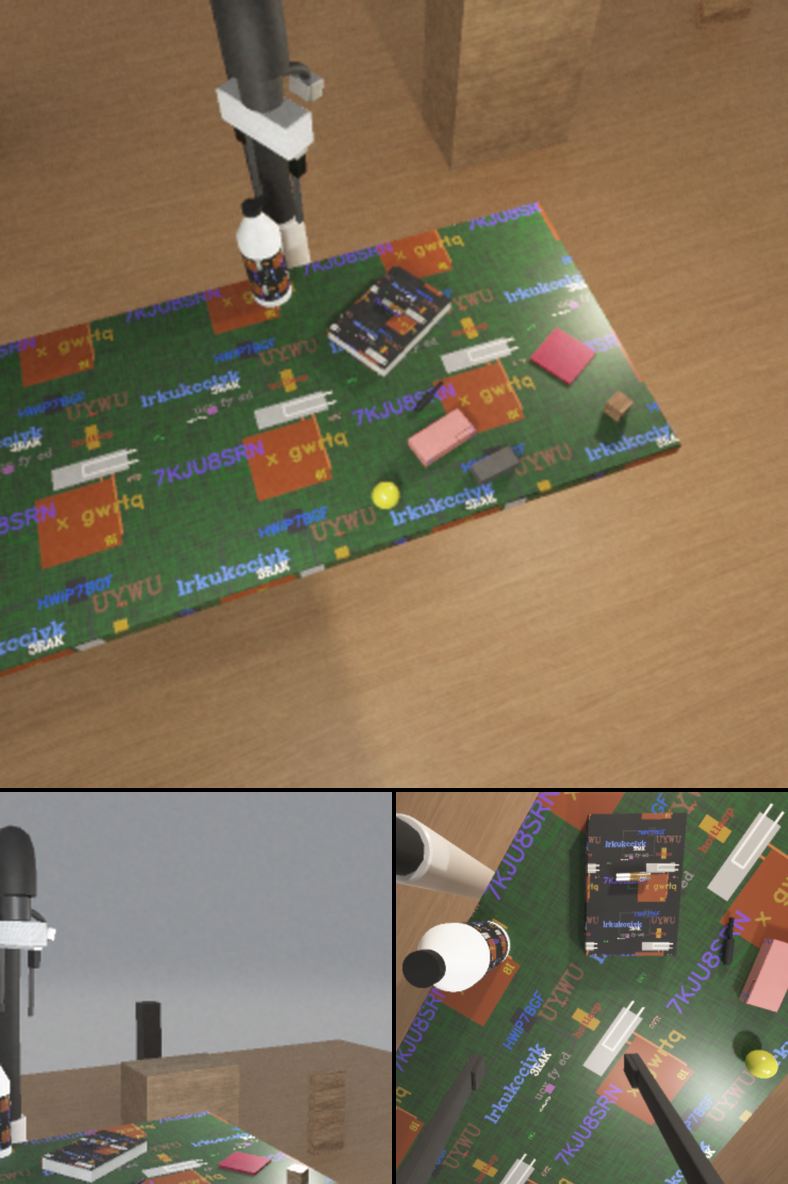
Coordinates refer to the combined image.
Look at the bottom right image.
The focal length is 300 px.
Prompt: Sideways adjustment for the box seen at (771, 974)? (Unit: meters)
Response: Right 0.306m

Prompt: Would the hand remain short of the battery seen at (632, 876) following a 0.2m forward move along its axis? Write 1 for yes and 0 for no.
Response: 1

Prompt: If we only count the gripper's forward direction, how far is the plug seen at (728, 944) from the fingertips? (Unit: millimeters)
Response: About 282mm

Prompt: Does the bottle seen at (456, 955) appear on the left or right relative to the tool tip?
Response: Left

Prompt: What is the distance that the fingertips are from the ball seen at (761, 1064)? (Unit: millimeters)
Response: About 418mm

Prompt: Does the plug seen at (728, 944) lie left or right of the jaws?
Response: Right

